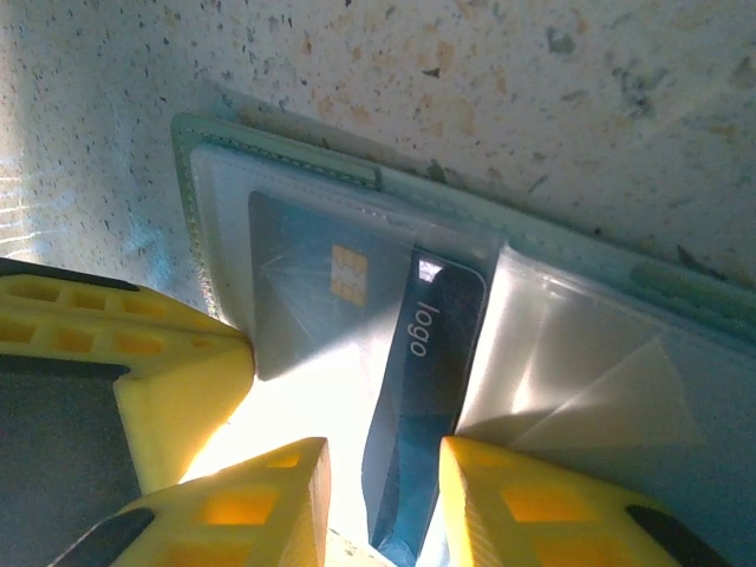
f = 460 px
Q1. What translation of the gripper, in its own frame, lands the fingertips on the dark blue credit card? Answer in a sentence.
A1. Go 7 mm to the right, 13 mm up and 3 mm forward.

